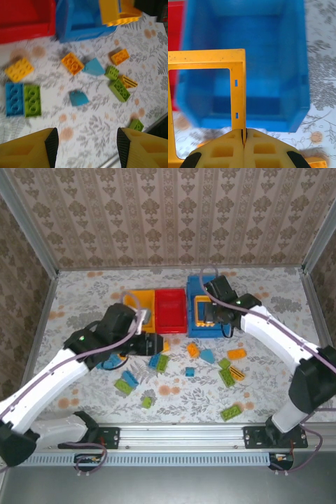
Q: Hey, which is nearer the camera, the point at (317, 90) or the blue bin located at (293, 70)?
A: The blue bin located at (293, 70)
Q: Hey, which is nearer the camera, the point at (203, 79) or the point at (325, 130)?
A: The point at (203, 79)
Q: Hey, which is nearer the camera, the point at (229, 47) or the point at (305, 105)?
A: The point at (305, 105)
Q: Tell me how far it is between the point at (325, 130) and the blue bin located at (293, 70).
A: 14.4 cm
Q: Depth of the point at (213, 72) from the viewer?
A: 25.6 cm
